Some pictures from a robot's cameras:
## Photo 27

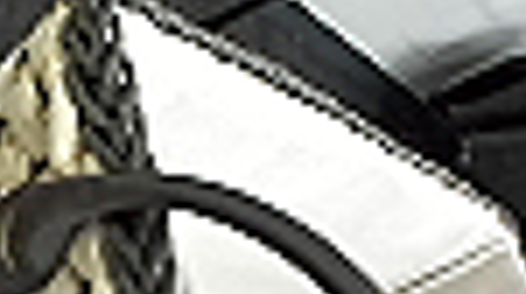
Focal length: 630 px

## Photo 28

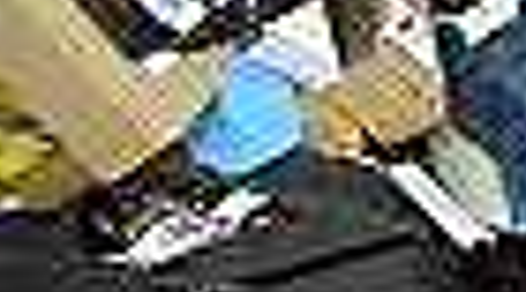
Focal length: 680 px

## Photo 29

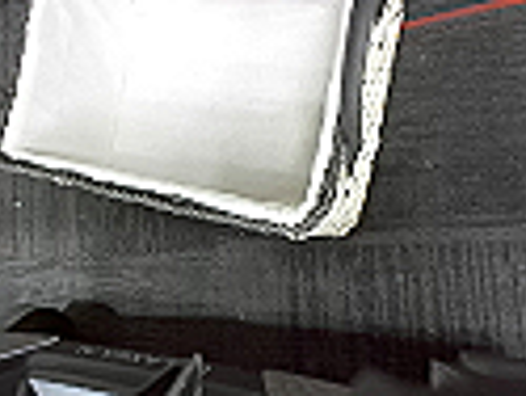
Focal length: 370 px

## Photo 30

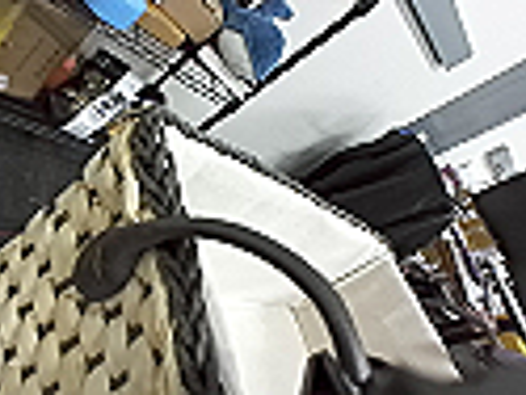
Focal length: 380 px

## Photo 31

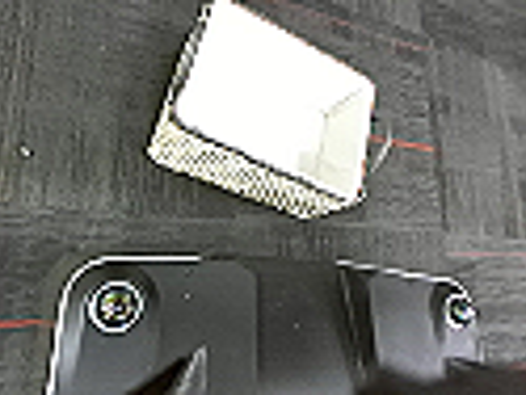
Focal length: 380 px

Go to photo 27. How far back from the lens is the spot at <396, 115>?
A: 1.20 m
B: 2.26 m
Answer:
B
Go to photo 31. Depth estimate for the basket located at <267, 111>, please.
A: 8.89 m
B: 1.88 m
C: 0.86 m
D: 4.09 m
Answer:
C
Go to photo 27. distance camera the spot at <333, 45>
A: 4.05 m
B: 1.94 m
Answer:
B
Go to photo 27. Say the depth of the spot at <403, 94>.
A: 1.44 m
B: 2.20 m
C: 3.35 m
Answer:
B
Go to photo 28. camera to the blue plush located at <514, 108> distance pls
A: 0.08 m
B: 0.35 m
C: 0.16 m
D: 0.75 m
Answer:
D
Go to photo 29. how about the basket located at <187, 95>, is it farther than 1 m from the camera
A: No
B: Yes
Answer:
A
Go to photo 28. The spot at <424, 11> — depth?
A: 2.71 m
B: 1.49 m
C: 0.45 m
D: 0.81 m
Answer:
D
